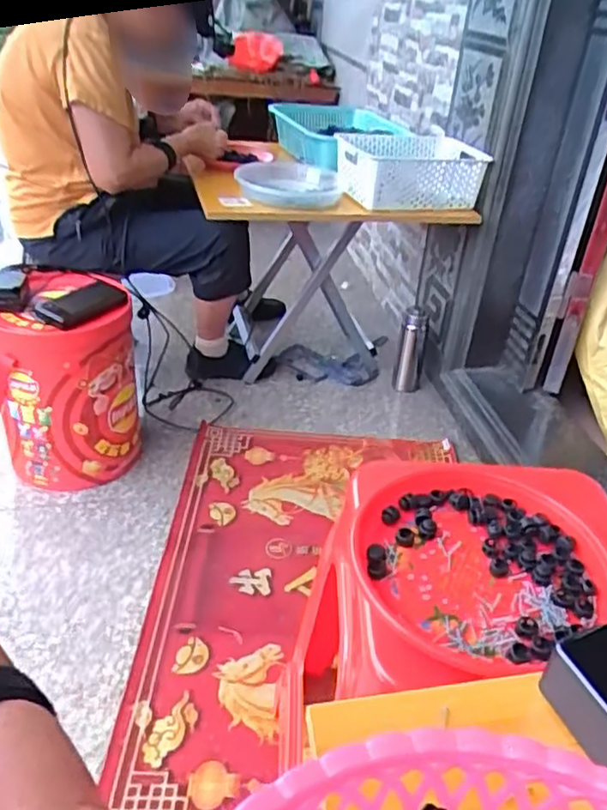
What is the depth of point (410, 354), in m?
1.650
